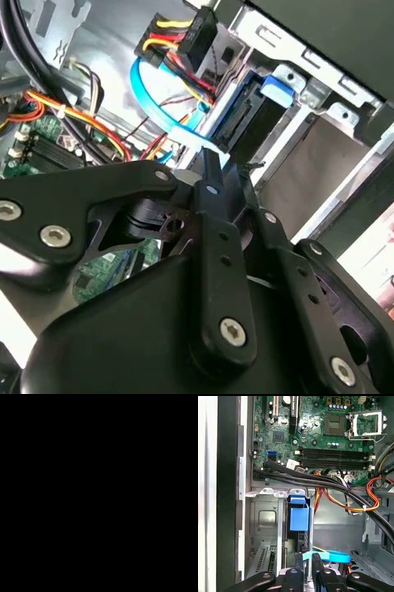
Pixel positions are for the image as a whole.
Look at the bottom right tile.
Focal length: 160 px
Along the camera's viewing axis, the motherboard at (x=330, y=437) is 32.4 cm out.
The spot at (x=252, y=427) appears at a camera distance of 30.6 cm.
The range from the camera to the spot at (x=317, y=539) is 34.9 cm.
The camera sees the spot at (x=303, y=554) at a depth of 17.8 cm.
